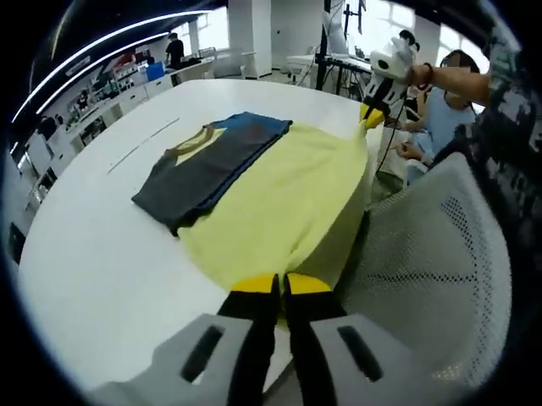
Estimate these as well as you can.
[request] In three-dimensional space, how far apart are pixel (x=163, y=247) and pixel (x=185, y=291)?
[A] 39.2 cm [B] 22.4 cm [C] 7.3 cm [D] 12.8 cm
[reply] [C]
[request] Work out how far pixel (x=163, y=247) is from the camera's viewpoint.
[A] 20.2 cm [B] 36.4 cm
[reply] [A]
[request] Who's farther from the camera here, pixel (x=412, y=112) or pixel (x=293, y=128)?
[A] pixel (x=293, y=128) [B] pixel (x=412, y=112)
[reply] [B]
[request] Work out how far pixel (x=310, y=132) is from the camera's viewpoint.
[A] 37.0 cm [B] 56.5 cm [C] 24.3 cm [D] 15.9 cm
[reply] [A]
